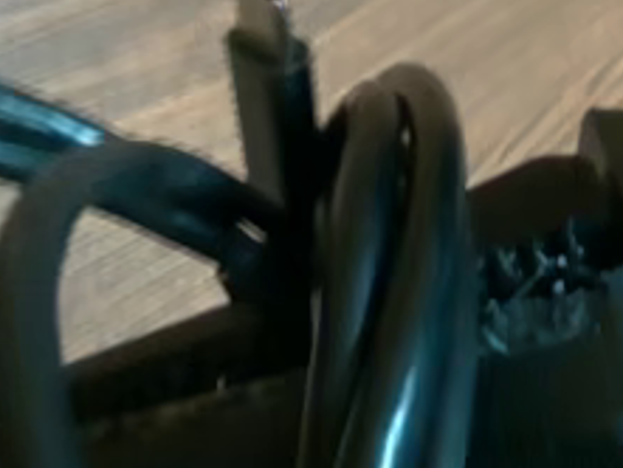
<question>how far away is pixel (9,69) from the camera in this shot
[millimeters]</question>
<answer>Roughly 264 millimeters.</answer>
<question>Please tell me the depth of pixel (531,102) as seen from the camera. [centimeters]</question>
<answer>It's roughly 40.8 centimeters from the lens.</answer>
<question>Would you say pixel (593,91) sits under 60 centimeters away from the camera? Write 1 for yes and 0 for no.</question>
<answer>1</answer>
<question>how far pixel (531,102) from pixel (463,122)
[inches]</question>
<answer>Close to 1.9 inches.</answer>
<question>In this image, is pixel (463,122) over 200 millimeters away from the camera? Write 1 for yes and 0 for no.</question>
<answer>1</answer>
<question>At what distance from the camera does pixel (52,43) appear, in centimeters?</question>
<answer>Looks like 27.2 centimeters.</answer>
